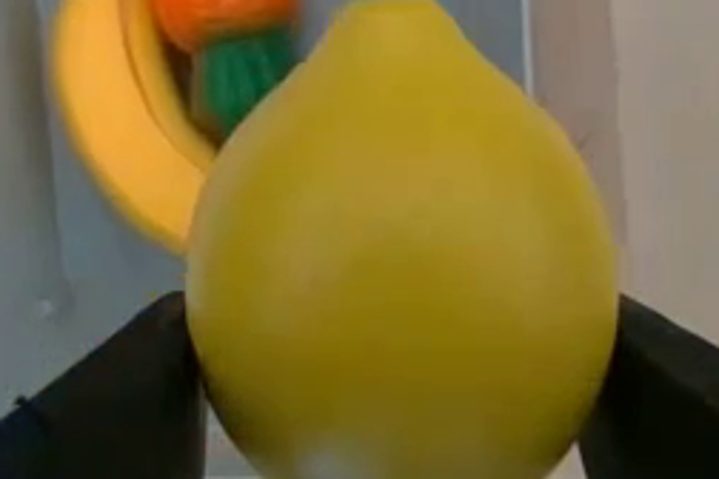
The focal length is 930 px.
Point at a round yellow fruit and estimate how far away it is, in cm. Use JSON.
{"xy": [398, 249], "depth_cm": 7.7}
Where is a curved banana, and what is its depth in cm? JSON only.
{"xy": [144, 161], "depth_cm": 22.9}
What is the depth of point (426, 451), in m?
0.079
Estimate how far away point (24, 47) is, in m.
0.256
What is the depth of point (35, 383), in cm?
24.4
